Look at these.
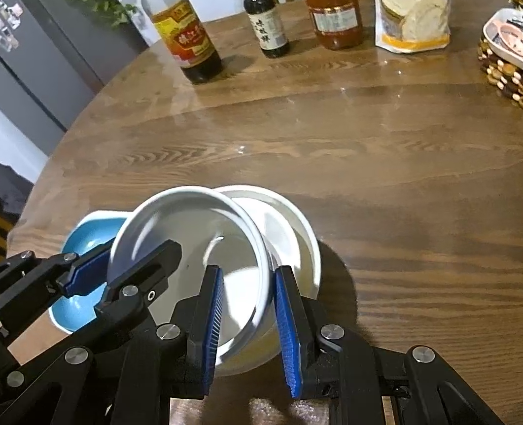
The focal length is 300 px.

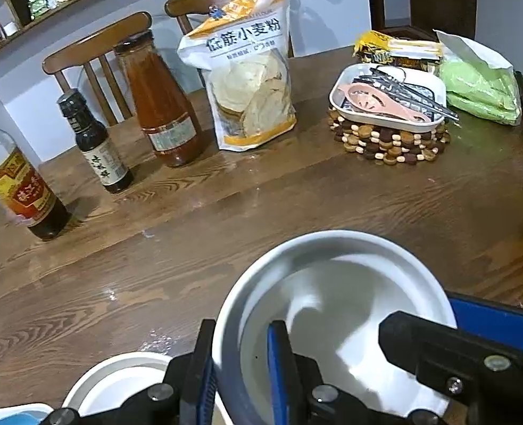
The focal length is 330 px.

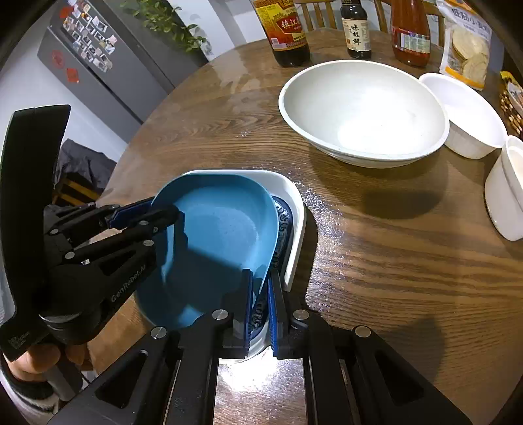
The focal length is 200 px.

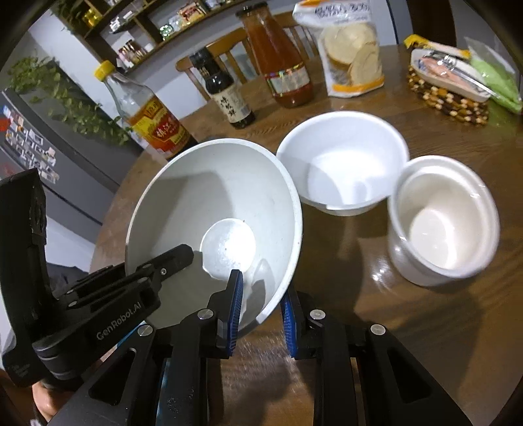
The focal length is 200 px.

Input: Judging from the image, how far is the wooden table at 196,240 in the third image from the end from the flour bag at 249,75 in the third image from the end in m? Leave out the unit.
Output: 0.203
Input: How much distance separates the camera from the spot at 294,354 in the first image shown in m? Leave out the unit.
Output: 0.077
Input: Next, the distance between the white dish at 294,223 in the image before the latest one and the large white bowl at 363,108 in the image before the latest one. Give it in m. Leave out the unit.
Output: 0.149
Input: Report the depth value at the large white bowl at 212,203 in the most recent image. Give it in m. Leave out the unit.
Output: 0.177
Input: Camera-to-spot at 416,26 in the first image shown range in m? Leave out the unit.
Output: 0.296
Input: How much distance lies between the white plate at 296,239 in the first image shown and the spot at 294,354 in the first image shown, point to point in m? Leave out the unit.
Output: 0.124
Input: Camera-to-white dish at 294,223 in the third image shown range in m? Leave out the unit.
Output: 0.134
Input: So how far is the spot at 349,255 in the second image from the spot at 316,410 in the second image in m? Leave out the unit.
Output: 0.063
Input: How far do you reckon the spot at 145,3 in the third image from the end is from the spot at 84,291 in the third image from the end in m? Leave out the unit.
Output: 1.226
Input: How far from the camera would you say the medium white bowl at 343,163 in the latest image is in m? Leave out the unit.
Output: 0.196
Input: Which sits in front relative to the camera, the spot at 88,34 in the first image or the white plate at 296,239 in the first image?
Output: white plate at 296,239 in the first image
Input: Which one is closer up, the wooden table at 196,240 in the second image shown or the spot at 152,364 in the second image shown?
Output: spot at 152,364 in the second image shown
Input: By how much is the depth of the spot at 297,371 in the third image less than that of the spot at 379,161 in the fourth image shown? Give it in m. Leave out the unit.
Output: 0.051
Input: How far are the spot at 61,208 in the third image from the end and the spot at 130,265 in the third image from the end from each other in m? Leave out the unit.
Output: 0.176
